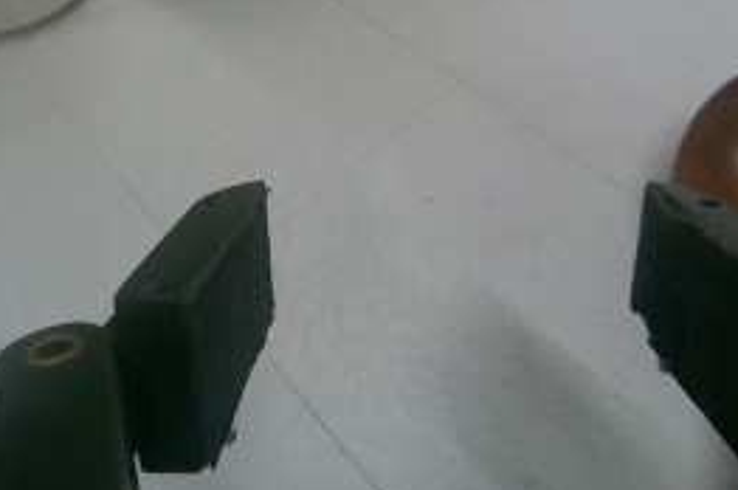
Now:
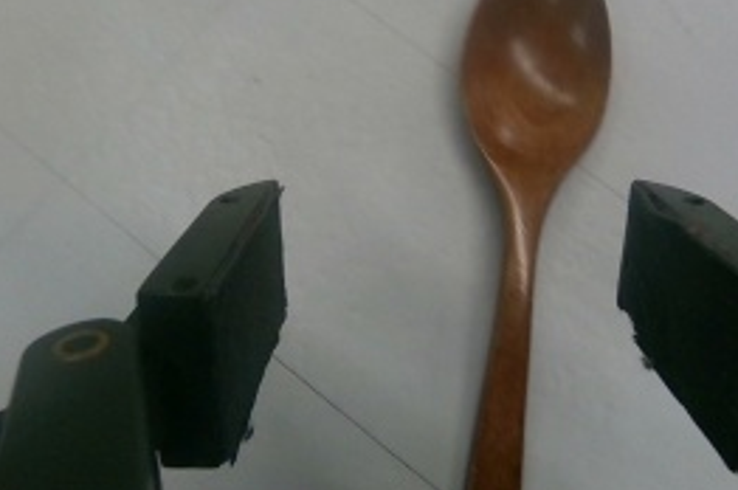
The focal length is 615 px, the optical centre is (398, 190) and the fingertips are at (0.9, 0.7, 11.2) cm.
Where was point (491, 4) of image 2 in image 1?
[705, 129]
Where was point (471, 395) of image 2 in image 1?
out of view
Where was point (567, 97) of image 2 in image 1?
out of view
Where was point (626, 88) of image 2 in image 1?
out of view
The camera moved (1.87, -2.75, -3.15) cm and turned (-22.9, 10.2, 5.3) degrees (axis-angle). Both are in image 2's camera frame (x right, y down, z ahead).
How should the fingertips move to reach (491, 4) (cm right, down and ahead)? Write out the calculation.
Same point in image 1: (705, 129)
Lens distortion: small
Corrected for the turn = (705, 129) rotated by (22.9, -10.2, -5.3) degrees = (589, -156)
Shift in y = -156 - 4 = -160 px
Pixels from centre = -156 - 190 = -346 px
Depth = (focal length * move down - pixels from centre * move ahead) / shift = (615 * (-2.75) - (-346) * (-3.15)) / (-160) = (-1691.25 - 1089.9) / (-160) = -2781.15 / (-160) = 17.4 cm
Right of the camera = (x - centre x) * depth / focal length = (491 - 398) * 17.4 / 615 = 2.6 cm
Down from the camera = (y - centre y) * depth / focal length = (4 - 190) * 17.4 / 615 = -5.3 cm
Offset = (right, down, depth) - fingertips = (2.6, -5.3, 17.4) - (0.9, 0.7, 11.2) = (1.7, -6.0, 6.2) cm
Is that point where the fingertips would close? no
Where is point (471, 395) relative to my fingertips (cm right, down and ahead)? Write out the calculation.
Same point in image 1: out of view, so can't triangulate
Estimated depth ≈ 16.6 cm
Right of the camera = (x - centre x) * depth / focal length = (471 - 398) * 16.6 / 615 = 2.0 cm
Down from the camera = (y - centre y) * depth / focal length = (395 - 190) * 16.6 / 615 = 5.5 cm
Offset = (right, down, depth) - fingertips = (2.0, 5.5, 16.6) - (0.9, 0.7, 11.2) = (1.1, 4.8, 5.4) cm
Is that point where the fingertips would close? no
